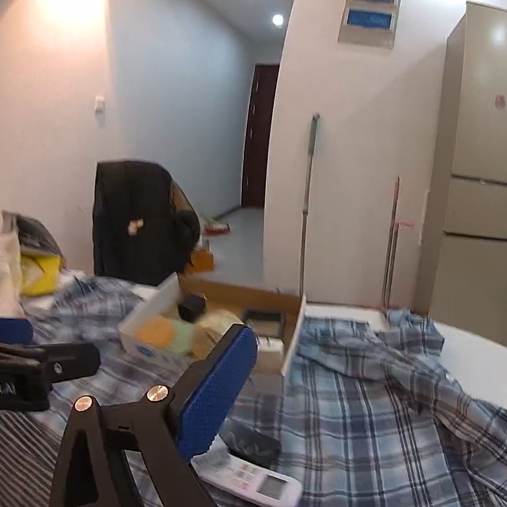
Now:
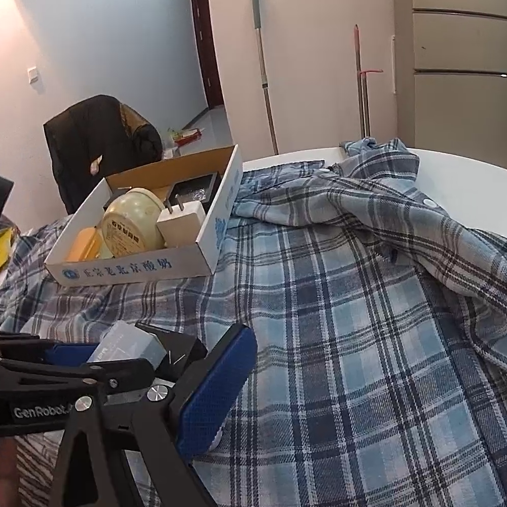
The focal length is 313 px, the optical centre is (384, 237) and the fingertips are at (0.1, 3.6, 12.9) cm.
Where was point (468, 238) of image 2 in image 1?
[474, 407]
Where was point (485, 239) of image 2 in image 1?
[485, 407]
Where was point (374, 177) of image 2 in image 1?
[412, 350]
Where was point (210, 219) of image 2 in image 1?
[289, 358]
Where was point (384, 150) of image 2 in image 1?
[420, 330]
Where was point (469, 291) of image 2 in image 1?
[469, 438]
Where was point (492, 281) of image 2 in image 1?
[485, 434]
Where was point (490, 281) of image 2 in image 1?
[483, 434]
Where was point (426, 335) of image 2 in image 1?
[437, 462]
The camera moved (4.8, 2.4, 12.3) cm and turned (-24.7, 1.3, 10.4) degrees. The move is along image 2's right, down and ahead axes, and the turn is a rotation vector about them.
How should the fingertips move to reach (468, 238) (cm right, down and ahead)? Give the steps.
In image 1: (474, 407)
Lens distortion: too large to triangulate
Depth by eye ≈ 19.5 cm
Right of the camera ≈ 5.4 cm
Down from the camera ≈ 0.1 cm
Offset = (right, down, depth) - fingertips = (5.4, 0.1, 19.5) - (0.1, 3.6, 12.9) = (5.3, -3.5, 6.6) cm
Between the fingers? no
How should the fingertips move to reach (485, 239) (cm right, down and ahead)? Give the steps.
In image 1: (485, 407)
Lens distortion: too large to triangulate
Depth by eye ≈ 23.8 cm
Right of the camera ≈ 8.0 cm
Down from the camera ≈ 0.2 cm
Offset = (right, down, depth) - fingertips = (8.0, 0.2, 23.8) - (0.1, 3.6, 12.9) = (7.9, -3.4, 10.9) cm
Between the fingers? no
